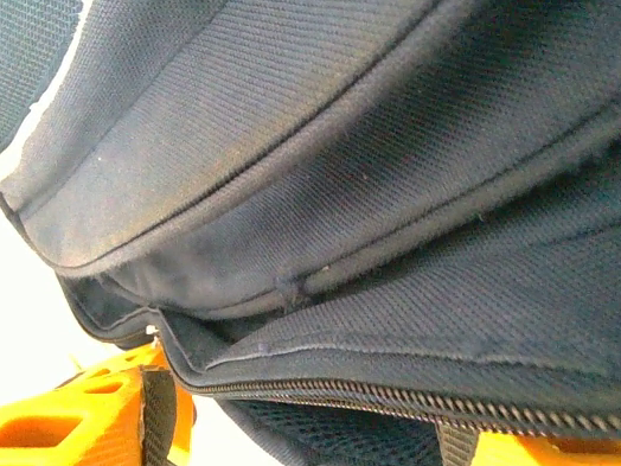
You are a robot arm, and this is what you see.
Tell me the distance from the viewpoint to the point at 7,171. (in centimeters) 14.1 centimetres
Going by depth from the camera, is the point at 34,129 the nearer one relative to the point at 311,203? No
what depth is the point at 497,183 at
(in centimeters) 7.2 centimetres
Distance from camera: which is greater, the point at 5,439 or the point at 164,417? The point at 164,417
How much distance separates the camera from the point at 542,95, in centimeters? 6.6 centimetres
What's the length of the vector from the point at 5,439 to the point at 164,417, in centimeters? 3.0 centimetres
